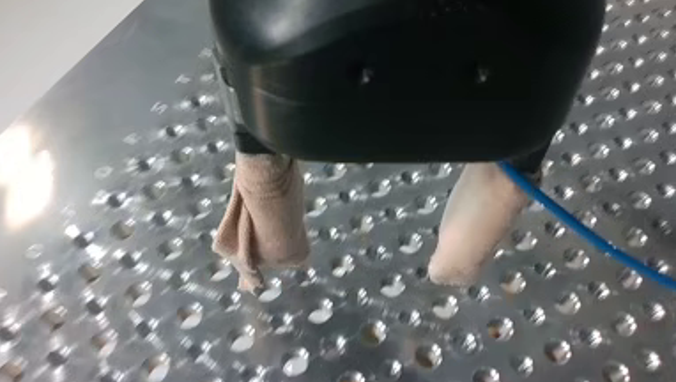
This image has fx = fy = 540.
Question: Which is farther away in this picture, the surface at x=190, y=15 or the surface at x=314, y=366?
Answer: the surface at x=190, y=15

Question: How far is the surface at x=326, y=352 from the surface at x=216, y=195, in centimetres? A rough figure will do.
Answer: 8 cm

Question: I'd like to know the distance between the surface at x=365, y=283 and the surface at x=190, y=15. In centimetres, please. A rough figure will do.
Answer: 17 cm

